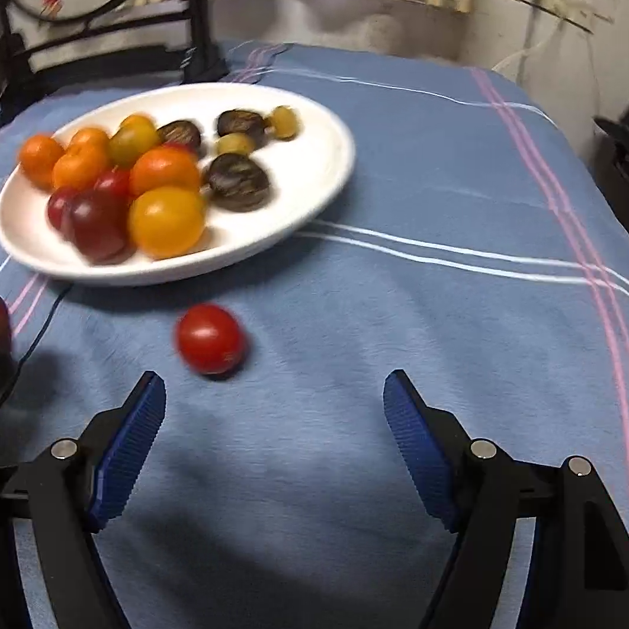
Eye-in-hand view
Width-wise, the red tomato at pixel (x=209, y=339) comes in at 3 centimeters.
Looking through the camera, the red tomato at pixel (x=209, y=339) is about 14 centimeters away.
